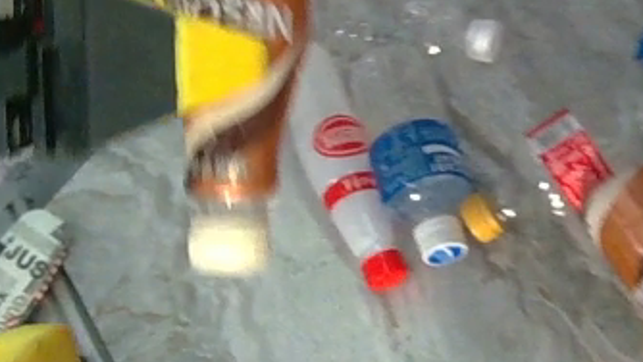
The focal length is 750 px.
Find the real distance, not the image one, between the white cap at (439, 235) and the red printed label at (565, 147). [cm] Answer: 10 centimeters.
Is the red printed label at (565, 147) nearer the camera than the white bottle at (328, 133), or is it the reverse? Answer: The red printed label.
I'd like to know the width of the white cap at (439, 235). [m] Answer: 0.03 meters.
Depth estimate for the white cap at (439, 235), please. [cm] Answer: 48 centimeters.
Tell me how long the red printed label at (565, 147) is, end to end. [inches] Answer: 2 inches.
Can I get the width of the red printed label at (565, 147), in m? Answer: 0.03 meters.
